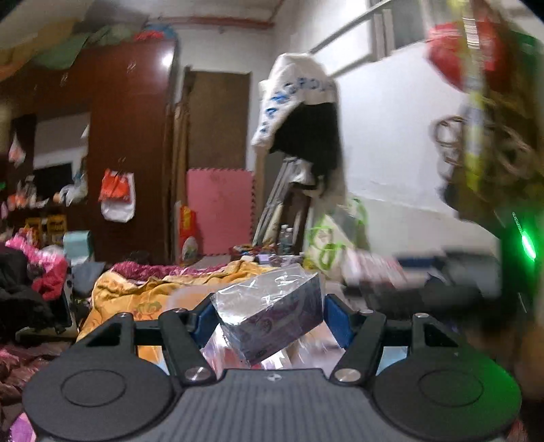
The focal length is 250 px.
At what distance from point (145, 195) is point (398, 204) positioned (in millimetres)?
2048

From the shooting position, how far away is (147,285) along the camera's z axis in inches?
41.20

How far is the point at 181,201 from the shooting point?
2494 mm

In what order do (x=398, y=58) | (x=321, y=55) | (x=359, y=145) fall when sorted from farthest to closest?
(x=321, y=55) > (x=359, y=145) > (x=398, y=58)

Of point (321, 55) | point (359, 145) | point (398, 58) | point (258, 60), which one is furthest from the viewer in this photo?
point (258, 60)

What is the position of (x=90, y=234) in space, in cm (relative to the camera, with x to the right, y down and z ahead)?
(-173.2, -6.8, 196.5)

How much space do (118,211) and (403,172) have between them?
2209mm

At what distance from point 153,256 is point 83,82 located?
6.294ft

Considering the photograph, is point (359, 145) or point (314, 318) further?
point (359, 145)

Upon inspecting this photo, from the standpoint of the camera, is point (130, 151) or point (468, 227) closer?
point (468, 227)

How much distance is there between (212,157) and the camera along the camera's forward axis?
2650 millimetres

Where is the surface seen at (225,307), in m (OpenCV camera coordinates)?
(-0.027, 0.038, 0.142)

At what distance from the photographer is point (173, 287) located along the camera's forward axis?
107.5cm

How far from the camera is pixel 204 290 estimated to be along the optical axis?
0.360 m

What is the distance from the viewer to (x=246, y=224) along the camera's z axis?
2872mm

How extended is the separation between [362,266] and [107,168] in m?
2.401

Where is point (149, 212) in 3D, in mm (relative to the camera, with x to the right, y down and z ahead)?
(-1131, -266, 2130)

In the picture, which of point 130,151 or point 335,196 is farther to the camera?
point 130,151

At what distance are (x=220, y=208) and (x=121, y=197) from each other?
1.101 m

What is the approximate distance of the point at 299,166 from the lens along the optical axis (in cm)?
148.8

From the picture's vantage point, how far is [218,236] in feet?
9.144

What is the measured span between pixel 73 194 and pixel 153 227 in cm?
94.5

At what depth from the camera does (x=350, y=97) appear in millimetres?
1151
